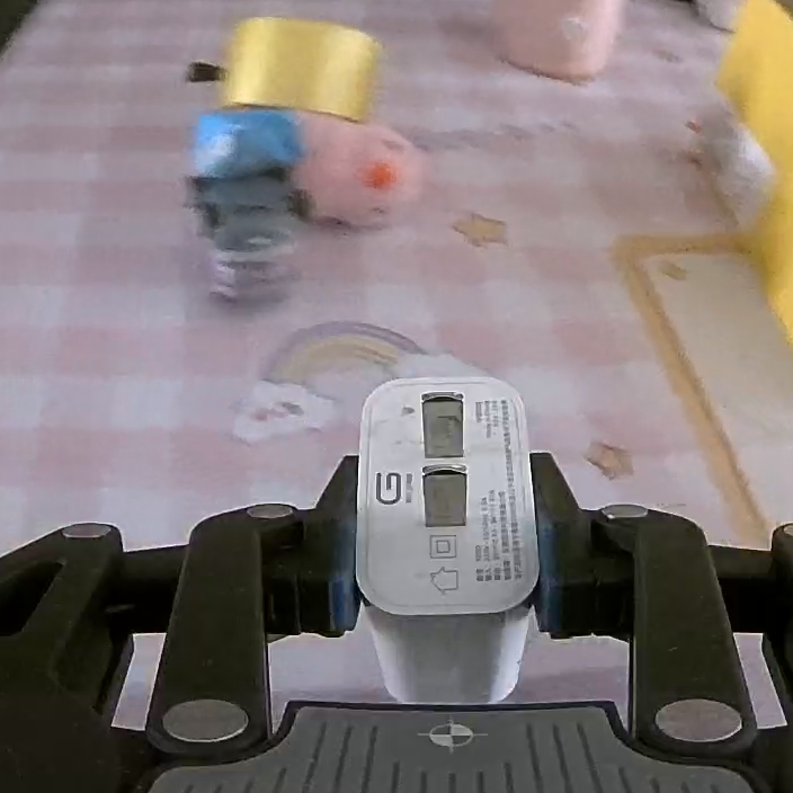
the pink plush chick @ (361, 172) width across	5.7 centimetres
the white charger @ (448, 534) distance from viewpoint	11.3 centimetres
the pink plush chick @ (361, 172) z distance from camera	37.0 centimetres
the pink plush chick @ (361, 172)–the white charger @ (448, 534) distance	27.3 centimetres
